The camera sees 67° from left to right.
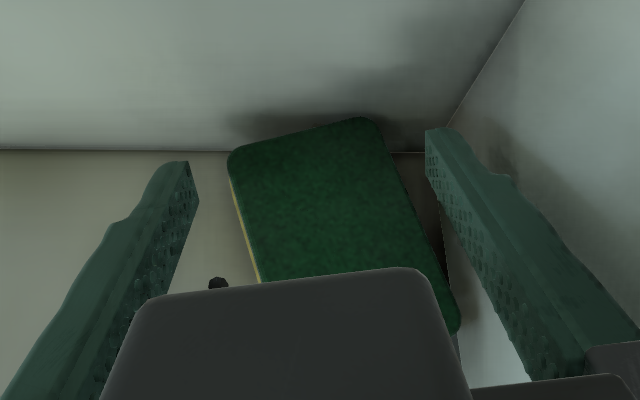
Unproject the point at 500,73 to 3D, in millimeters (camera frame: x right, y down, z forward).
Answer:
(60, -42, 162)

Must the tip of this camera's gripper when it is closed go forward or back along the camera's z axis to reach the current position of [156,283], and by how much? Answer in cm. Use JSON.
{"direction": "back", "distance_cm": 4.5}

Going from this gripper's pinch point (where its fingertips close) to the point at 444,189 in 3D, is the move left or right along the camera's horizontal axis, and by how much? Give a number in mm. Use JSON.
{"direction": "right", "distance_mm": 41}

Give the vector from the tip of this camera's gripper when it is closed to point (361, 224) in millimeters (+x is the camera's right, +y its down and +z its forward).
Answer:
(20, 21, 14)

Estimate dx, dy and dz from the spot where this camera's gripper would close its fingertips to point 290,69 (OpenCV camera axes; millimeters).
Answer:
(-7, -36, 6)

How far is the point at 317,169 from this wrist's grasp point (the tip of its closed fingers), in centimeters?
2.2

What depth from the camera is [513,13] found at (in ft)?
0.503

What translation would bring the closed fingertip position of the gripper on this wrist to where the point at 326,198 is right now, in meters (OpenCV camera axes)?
(0.006, 0.011, 0.017)

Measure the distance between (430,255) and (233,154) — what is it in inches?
3.34

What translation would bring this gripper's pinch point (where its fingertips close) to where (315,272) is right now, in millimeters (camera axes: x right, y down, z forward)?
(2, 38, 6)

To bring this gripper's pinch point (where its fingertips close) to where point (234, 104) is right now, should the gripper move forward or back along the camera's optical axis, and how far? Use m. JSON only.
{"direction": "forward", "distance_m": 0.025}

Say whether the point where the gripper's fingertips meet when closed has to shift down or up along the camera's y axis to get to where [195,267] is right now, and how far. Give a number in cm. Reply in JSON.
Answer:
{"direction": "down", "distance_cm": 4.0}

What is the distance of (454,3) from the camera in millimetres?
149

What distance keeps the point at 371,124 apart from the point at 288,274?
2.84 inches

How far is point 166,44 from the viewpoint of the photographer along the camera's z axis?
16.0cm

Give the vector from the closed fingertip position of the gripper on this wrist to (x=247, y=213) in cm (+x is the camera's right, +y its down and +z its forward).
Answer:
(-2.3, 1.7, 1.2)

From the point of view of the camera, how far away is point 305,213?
0.598ft

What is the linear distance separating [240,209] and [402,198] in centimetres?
6.3

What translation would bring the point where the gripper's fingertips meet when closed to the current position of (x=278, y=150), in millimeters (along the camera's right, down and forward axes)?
(-13, -8, 24)

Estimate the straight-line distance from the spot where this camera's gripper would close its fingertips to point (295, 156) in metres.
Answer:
0.025
